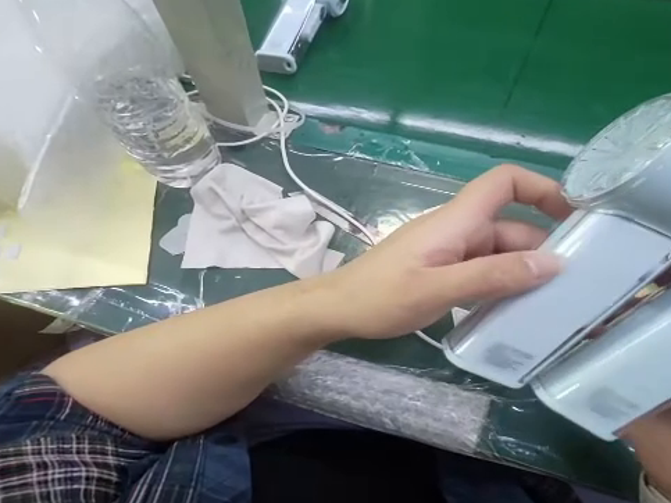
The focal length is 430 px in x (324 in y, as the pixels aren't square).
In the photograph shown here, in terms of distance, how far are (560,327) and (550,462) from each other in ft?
0.57

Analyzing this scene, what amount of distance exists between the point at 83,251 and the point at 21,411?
0.576 ft

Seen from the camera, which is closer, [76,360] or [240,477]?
[240,477]

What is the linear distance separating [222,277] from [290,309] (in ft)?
0.46

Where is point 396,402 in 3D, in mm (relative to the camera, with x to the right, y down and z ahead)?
(39, 132, 282)

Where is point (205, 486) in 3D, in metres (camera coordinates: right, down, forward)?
(-0.063, 0.148, 0.196)

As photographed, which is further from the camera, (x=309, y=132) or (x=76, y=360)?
(x=309, y=132)

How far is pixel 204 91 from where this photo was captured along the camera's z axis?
1.122ft

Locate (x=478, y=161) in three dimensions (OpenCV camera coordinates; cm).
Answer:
(11.9, -10.0, 37.9)

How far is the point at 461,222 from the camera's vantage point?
0.604ft

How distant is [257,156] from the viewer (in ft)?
1.26

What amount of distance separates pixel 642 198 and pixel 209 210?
0.931 ft

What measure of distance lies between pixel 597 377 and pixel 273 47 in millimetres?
426

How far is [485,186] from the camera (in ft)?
0.62

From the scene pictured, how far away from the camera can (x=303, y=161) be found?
0.38 m

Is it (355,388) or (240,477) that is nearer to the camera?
(240,477)

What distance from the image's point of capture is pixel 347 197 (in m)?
0.36

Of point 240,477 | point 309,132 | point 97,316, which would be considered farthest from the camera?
point 309,132

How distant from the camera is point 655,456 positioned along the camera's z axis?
0.21 metres

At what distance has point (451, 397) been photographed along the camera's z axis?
286 mm

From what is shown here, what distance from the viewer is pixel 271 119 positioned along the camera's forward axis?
15.52 inches

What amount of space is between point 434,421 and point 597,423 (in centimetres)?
12.0

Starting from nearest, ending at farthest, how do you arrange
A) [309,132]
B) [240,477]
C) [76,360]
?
1. [240,477]
2. [76,360]
3. [309,132]
